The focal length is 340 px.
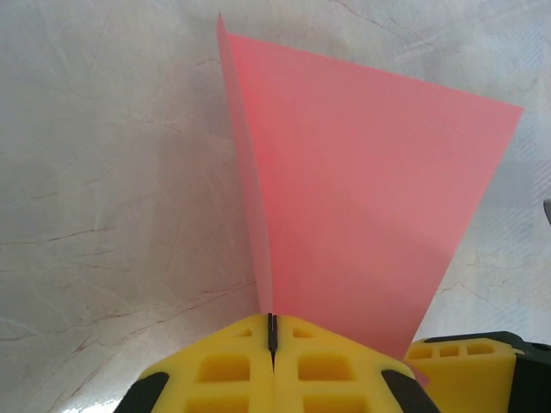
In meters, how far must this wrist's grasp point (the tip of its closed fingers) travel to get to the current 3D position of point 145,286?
0.043

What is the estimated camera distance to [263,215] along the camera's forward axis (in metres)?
0.133

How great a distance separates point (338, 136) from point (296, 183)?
0.099 feet

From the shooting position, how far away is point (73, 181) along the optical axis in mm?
92

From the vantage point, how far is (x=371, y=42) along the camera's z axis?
0.175 meters

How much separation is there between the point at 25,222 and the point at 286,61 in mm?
107

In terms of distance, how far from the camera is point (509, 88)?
1.003 ft

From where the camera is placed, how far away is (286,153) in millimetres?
136

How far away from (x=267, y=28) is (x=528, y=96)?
339mm

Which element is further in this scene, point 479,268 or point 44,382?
point 479,268

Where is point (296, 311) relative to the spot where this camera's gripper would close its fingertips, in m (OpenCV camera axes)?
(0.010, 0.008, 0.047)

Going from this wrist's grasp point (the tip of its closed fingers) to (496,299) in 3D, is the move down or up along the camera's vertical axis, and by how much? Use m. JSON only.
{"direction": "down", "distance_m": 0.046}

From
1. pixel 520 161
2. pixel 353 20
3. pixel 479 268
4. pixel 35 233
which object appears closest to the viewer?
pixel 35 233

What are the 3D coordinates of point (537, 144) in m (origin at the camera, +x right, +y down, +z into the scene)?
(0.290, -0.068, 0.363)

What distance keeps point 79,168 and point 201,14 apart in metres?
0.067

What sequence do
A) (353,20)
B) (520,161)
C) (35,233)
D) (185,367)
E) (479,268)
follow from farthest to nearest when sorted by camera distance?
(520,161) > (479,268) > (353,20) > (35,233) > (185,367)

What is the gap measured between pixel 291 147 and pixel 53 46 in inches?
3.31

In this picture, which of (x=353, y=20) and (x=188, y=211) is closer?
(x=188, y=211)

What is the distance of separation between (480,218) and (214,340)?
0.869 feet

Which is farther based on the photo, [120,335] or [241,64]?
[241,64]

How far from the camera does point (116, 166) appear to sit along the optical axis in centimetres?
9.9

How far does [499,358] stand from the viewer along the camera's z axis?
129mm

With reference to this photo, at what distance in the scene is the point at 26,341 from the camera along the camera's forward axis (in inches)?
3.38

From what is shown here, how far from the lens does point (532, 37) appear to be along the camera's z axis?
34.7cm

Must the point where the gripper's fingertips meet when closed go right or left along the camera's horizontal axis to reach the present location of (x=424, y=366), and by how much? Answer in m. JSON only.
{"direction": "right", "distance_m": 0.063}

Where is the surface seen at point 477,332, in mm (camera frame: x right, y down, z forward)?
(165, 100, 268)

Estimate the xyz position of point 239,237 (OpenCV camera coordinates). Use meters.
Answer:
(-0.011, 0.011, 0.126)
